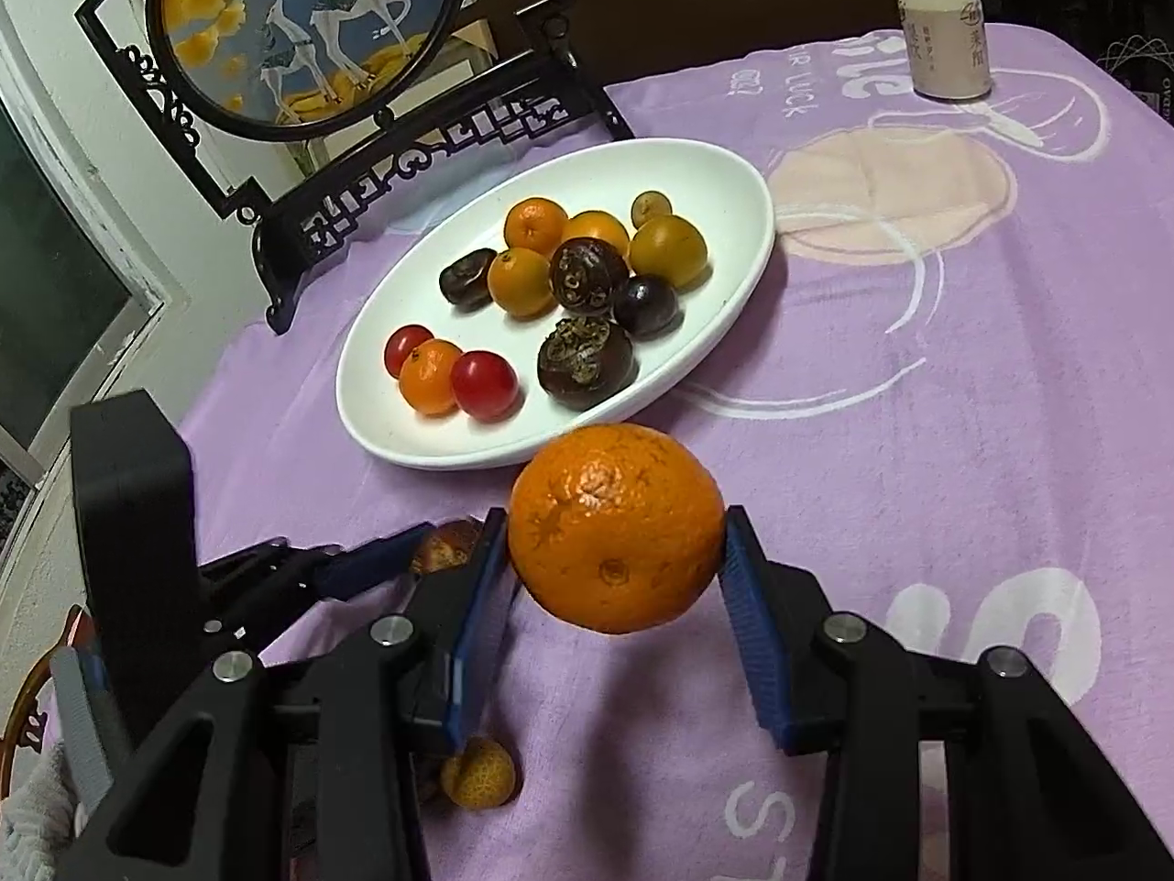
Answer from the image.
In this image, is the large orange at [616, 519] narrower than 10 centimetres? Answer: yes
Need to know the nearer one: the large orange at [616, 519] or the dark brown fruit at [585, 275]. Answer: the large orange
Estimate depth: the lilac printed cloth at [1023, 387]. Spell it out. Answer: seventeen centimetres
